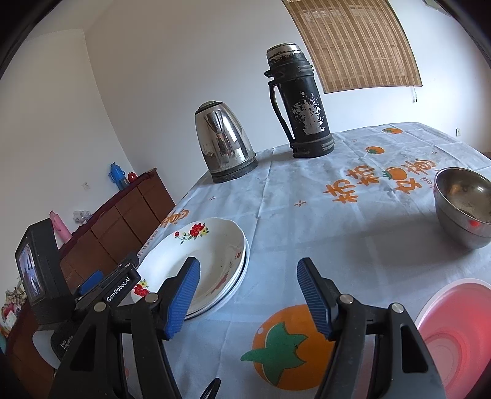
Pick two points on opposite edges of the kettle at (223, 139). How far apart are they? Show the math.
Physical size: about 14.5 cm
Opposite edges: (200, 148), (244, 131)
Size in the image = sqrt((244 - 200)^2 + (148 - 131)^2) = 47 px
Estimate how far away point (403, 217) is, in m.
0.198
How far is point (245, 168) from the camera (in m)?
0.558
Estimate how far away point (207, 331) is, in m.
0.176
